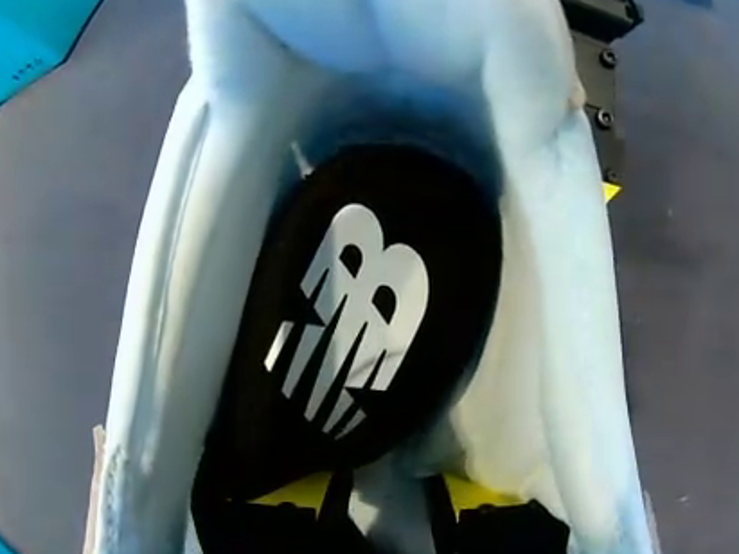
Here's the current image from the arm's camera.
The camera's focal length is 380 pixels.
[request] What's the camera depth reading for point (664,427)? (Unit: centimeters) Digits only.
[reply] 11.3
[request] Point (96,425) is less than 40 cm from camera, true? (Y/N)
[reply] Y
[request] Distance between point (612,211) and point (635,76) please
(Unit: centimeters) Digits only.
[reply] 8.5
